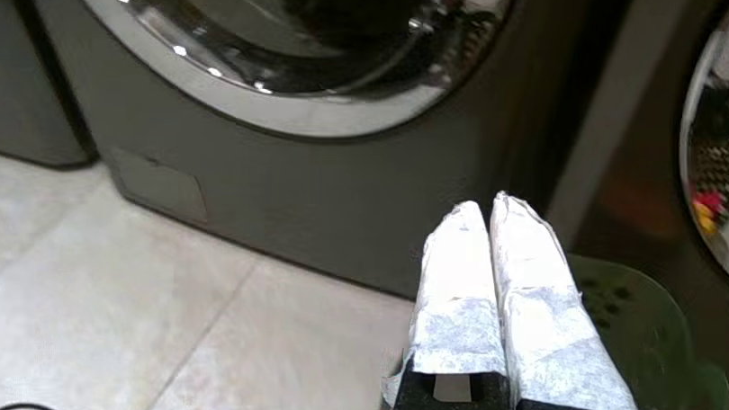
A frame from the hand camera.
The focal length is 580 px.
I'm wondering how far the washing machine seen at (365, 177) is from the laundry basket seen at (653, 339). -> about 40.9 centimetres
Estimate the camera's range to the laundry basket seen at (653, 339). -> about 61.5 centimetres
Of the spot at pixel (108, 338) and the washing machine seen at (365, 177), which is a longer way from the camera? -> the spot at pixel (108, 338)
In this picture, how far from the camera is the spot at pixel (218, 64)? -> about 74.1 centimetres
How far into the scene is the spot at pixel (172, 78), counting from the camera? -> about 77.4 centimetres
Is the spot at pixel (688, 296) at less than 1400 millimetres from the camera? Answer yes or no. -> yes
